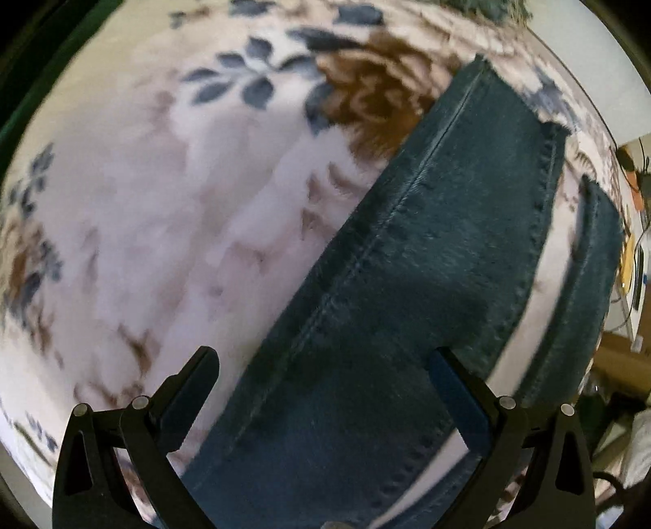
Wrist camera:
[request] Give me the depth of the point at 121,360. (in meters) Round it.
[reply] Around 0.11 meters
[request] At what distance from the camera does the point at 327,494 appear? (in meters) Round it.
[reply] Around 0.09 meters
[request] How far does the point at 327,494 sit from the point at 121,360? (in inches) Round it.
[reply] Around 5 inches
